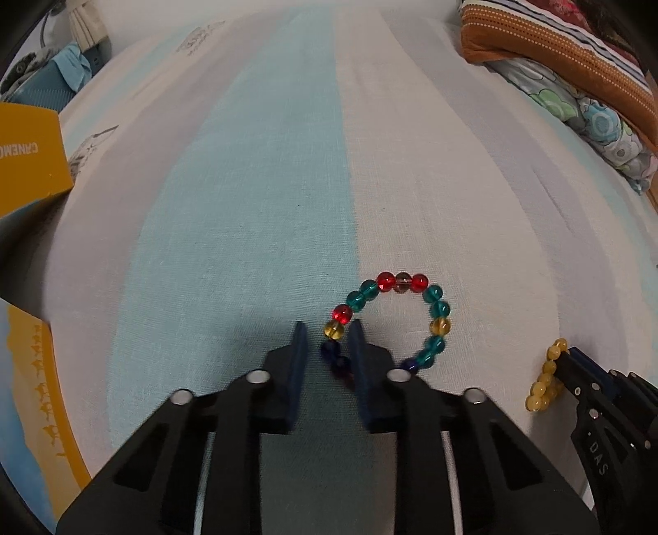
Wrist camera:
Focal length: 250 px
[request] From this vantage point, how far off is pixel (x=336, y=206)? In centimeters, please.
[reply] 15.3 cm.
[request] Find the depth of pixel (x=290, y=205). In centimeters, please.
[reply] I'd say 15.3 cm.
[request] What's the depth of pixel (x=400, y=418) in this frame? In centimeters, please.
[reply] Roughly 6.3 cm from the viewpoint.
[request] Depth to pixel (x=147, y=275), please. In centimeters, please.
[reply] 12.8 cm or so.
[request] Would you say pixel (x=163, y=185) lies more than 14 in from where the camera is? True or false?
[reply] false
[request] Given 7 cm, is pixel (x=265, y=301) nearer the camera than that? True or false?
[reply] false
